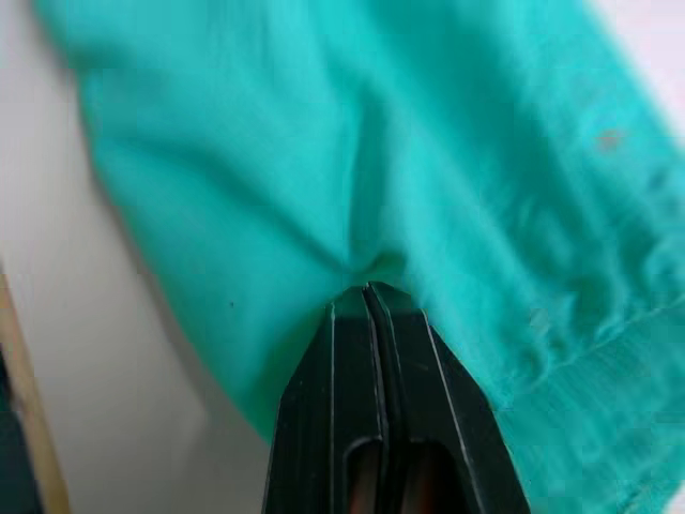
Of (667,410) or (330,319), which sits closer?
(330,319)

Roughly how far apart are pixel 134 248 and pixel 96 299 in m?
0.015

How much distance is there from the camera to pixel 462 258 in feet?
0.342

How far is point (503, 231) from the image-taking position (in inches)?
4.36

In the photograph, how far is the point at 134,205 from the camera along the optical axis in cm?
8.8

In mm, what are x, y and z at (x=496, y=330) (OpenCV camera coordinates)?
(38, 19, 104)

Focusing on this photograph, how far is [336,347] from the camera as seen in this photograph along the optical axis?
0.069 metres

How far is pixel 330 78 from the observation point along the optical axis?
0.334ft

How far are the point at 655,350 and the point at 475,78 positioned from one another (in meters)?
0.088

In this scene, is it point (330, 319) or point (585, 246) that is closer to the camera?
point (330, 319)

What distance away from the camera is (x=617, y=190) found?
4.50 inches

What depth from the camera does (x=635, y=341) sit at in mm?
111

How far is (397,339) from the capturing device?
0.070 m

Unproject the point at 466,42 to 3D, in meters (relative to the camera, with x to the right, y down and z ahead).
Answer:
(0.034, -0.058, 0.114)

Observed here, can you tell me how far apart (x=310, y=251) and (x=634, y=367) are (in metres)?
0.092

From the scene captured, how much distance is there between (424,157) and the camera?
10.5 centimetres

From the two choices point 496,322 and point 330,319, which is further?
point 496,322

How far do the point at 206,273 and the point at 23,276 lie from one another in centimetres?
4.2

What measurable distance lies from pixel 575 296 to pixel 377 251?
5.7cm

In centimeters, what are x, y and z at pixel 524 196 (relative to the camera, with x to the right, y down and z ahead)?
(4.9, -1.6, 11.3)
